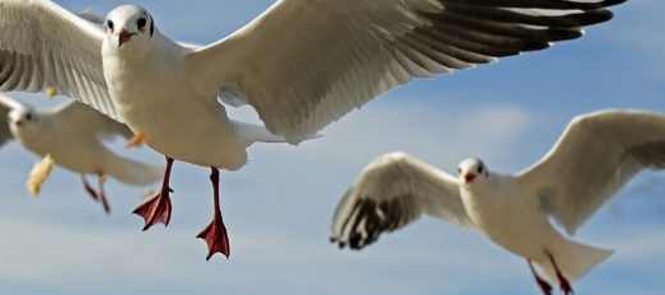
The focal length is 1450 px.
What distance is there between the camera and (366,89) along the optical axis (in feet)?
16.7

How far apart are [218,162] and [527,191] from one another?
16.4 ft

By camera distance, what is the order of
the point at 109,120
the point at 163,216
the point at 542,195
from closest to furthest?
the point at 163,216 → the point at 542,195 → the point at 109,120

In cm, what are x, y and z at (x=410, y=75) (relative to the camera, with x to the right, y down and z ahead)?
(27, -25, 503)

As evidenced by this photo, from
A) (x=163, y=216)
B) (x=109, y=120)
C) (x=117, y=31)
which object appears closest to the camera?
(x=117, y=31)

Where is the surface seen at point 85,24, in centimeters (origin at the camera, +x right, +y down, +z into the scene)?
(-90, -45, 529)

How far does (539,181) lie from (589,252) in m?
0.63

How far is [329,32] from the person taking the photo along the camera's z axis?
4.94 m

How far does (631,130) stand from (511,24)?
4.35m

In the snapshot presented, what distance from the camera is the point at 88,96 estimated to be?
18.3 feet

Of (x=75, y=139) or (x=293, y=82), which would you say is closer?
(x=293, y=82)

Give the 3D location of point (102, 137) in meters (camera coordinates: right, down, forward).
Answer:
(-1.84, -0.08, 11.58)

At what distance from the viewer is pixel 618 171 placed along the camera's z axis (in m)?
9.33

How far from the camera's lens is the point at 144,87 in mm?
4543

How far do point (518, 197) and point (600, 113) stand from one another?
0.87 meters

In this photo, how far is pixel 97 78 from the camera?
5.57 metres

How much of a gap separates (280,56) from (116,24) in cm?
76

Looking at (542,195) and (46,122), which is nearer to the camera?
(542,195)

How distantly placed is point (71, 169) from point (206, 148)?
7264 mm

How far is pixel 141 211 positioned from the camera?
5358 mm

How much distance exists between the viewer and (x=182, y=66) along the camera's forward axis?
15.5ft

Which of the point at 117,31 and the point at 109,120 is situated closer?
the point at 117,31

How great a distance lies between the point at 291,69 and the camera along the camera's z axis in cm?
509
